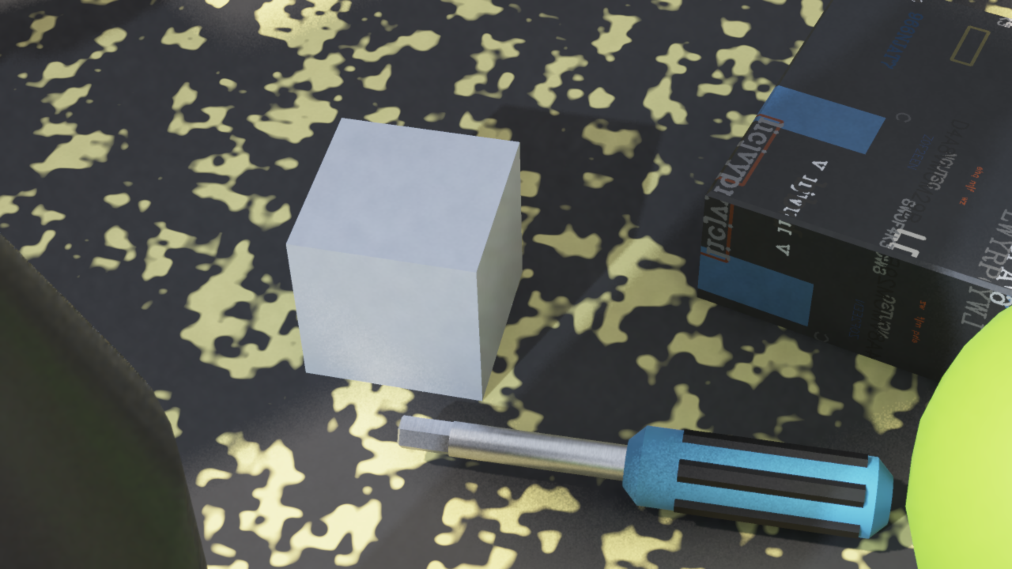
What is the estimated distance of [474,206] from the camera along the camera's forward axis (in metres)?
0.342

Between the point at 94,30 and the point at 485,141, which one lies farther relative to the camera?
the point at 94,30

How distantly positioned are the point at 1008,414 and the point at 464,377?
0.118 m

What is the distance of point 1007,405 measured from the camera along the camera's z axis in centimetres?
27.0

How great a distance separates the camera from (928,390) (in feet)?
1.167

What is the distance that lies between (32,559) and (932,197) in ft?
0.784

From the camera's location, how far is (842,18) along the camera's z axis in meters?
0.389

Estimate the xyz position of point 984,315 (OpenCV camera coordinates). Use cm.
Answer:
(9.0, 0.6, 33.8)

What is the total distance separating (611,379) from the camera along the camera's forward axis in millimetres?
359

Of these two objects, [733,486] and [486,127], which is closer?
[733,486]

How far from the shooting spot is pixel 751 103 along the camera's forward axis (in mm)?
417

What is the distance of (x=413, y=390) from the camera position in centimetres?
35.8

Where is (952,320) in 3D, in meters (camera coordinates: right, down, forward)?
(0.085, 0.007, 0.343)

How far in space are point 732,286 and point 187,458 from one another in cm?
11.5

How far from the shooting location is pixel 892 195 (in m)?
0.350

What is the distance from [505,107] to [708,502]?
12.8cm

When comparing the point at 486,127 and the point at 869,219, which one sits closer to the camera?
the point at 869,219
